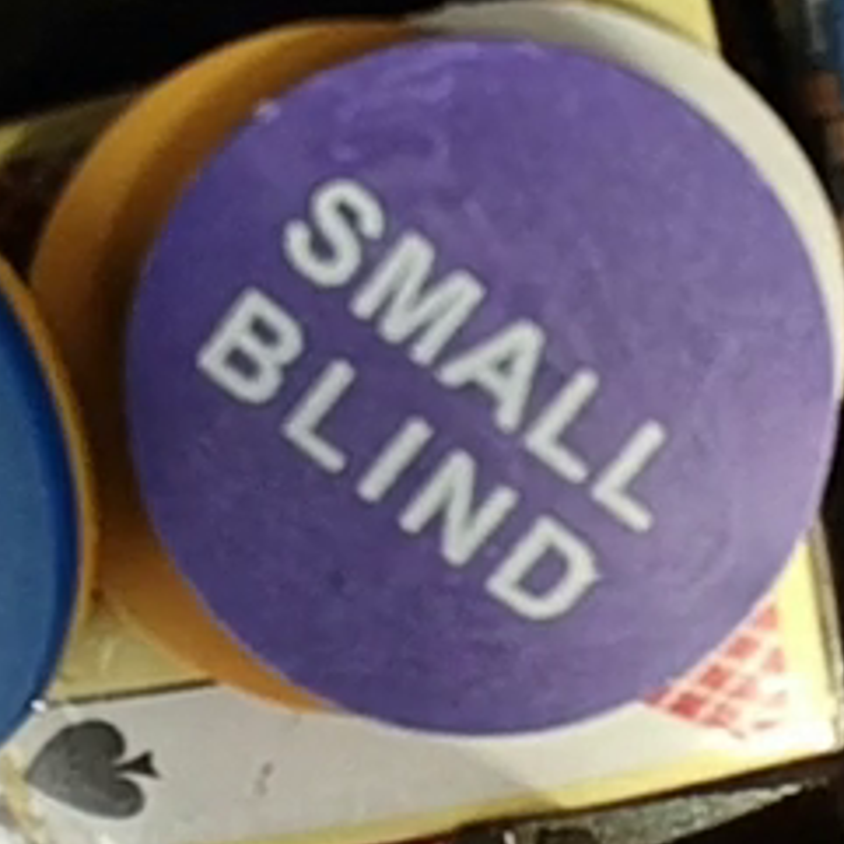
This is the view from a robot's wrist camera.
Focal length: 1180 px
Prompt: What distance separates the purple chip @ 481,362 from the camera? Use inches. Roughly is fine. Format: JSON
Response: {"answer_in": 3}

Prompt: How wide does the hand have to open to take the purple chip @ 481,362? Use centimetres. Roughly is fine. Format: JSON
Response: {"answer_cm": 5}

